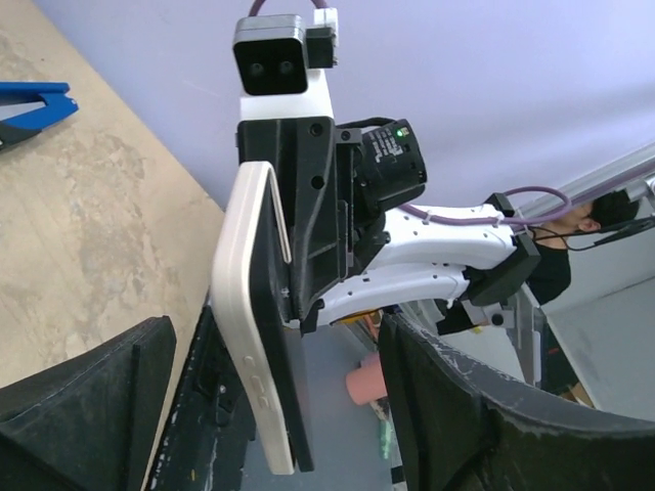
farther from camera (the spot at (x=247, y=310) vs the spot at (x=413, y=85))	spot at (x=413, y=85)
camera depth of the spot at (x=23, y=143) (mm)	447
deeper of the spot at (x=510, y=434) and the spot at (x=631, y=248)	spot at (x=631, y=248)
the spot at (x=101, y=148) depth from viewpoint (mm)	556
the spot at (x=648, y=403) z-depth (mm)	2753
